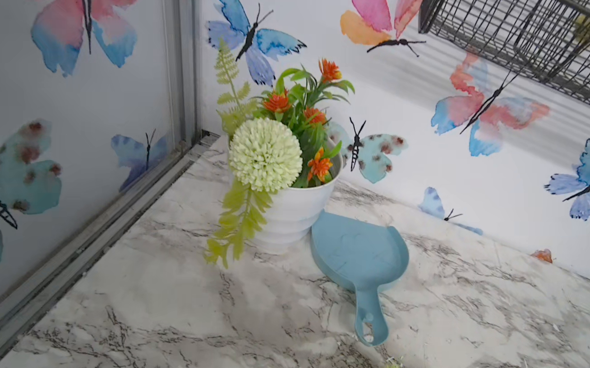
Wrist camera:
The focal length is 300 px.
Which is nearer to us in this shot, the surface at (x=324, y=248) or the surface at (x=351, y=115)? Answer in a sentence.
Between the surface at (x=324, y=248) and the surface at (x=351, y=115), the one closer to the camera is the surface at (x=324, y=248).

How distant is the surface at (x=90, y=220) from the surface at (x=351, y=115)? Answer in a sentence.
The distance from the surface at (x=351, y=115) to the surface at (x=90, y=220) is 36.3 cm.

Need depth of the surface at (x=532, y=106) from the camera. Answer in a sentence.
The photo places the surface at (x=532, y=106) at a depth of 38.1 cm.

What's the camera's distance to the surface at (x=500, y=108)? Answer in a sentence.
In camera coordinates, the surface at (x=500, y=108) has a depth of 39.5 cm.

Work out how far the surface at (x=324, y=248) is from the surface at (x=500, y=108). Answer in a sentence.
In the real scene, the surface at (x=324, y=248) and the surface at (x=500, y=108) are separated by 30.5 cm, point to point.

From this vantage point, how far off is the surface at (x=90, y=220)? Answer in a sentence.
The camera depth at the surface at (x=90, y=220) is 40.7 cm.

